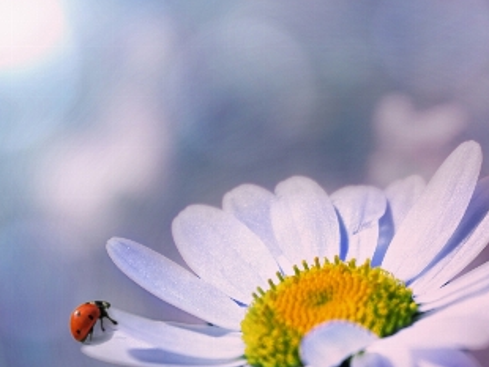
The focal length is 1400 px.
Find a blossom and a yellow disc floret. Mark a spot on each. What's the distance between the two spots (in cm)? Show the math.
Blossom: at (325, 298), depth ~ 18.6 cm
Yellow disc floret: at (319, 307), depth ~ 18.4 cm
Difference across the image ~ 0.1 cm
Depth difference = 18.6 - 18.4 = 0.2 cm
Total distance = sqrt(difference across the image**2 + depth difference**2) = sqrt(0.1**2 + 0.2**2) = 0.2 cm
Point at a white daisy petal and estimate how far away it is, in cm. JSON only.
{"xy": [153, 356], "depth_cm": 17.4}
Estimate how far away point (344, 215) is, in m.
0.208
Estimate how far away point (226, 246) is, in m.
0.200
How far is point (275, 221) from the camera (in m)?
0.206
